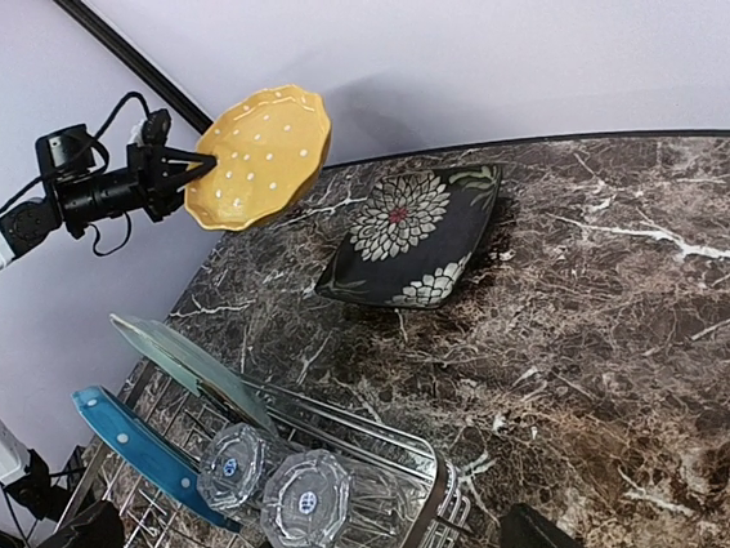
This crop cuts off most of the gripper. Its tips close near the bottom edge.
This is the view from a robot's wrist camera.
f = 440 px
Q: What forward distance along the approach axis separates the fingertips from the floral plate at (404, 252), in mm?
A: approximately 395 mm
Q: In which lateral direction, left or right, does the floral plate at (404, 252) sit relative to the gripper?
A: right
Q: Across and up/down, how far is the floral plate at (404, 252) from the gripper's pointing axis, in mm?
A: 101 mm to the right / 60 mm down
